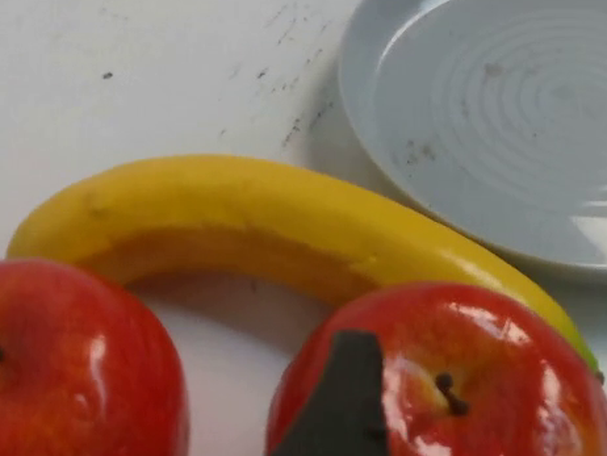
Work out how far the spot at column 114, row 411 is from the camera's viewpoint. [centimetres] 16.9 centimetres
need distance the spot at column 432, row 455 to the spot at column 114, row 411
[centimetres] 6.7 centimetres
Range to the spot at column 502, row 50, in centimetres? 31.0 centimetres
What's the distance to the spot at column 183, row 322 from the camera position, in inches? 10.2 inches
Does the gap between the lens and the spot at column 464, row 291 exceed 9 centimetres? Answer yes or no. yes
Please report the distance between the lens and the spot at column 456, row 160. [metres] 0.282 metres
